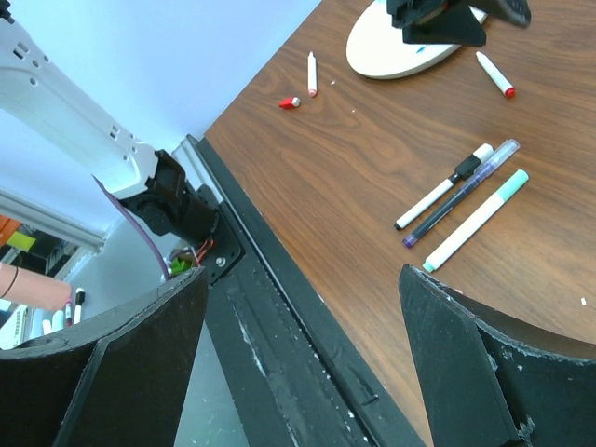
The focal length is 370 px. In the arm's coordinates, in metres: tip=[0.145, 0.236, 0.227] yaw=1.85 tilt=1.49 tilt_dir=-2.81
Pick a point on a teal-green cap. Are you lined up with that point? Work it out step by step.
Teal-green cap: pixel (520, 177)
Spot straight below the gripper: (455, 371)
Error right in the image ≈ 0.095 m
Error up in the image ≈ 0.151 m
Image right, in the arm's axes = (cos(yaw), sin(yaw)) = (cos(1.85), sin(1.85)) = (-0.276, 0.961)
Image up, in the arm's axes = (-sin(yaw), cos(yaw)) = (-0.961, -0.276)
Move = error right · image right + error up · image up = 0.095 · (-0.276, 0.961) + 0.151 · (-0.961, -0.276) = (-0.171, 0.050) m
Goal = tip + move = (0.145, 0.236) + (-0.171, 0.050) = (-0.026, 0.286) m
Length of the move = √((-0.171)² + 0.050²) = 0.178 m
Lined up (within 0.02 m)? 0.178 ≥ 0.02, so no
